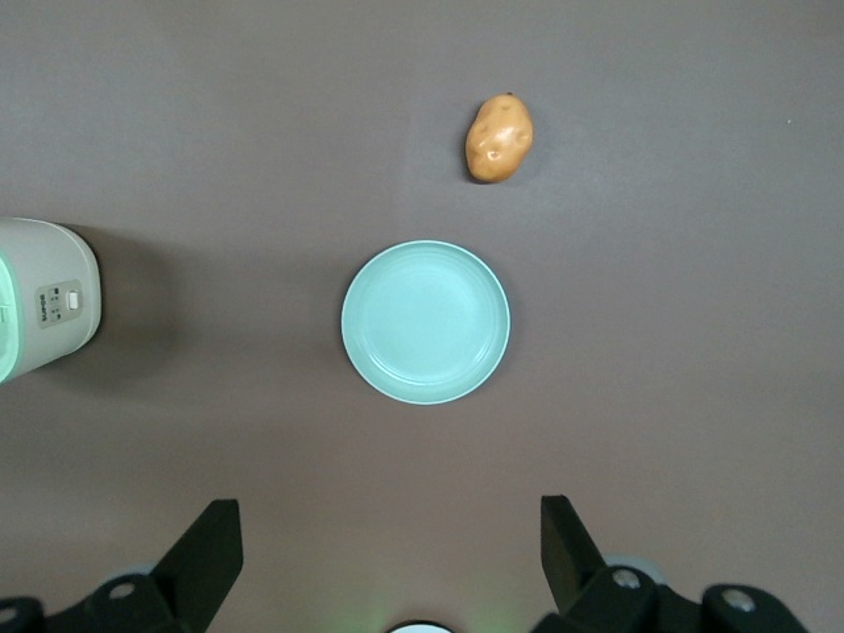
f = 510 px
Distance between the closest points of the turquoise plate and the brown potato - 8cm
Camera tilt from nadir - 12 degrees
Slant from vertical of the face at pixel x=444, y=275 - 88 degrees
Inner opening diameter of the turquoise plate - 18cm
